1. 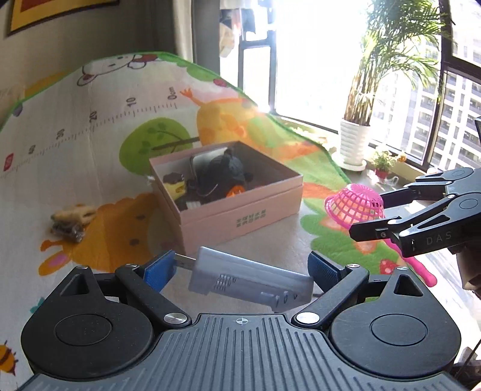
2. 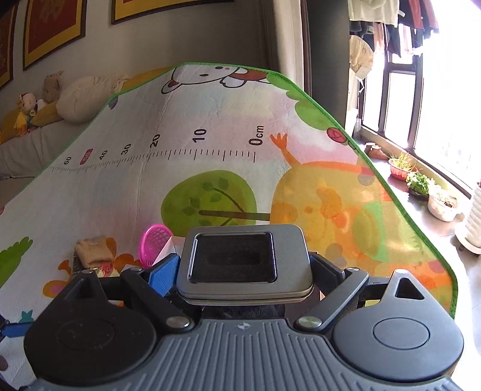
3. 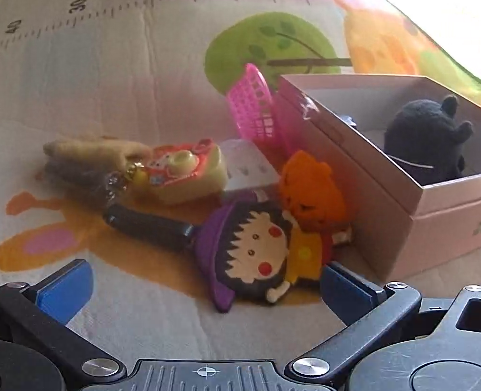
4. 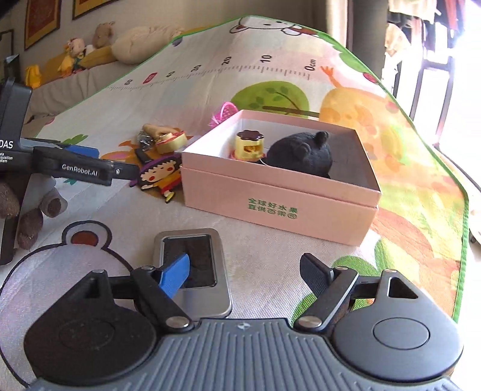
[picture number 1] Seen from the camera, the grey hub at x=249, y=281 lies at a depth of 116 mm.
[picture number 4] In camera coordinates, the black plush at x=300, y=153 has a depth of 253 mm.
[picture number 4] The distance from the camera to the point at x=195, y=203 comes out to 248 mm.
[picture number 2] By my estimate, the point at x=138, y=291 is 69 mm from the camera.
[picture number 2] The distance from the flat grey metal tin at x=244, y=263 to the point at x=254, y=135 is 299 mm.
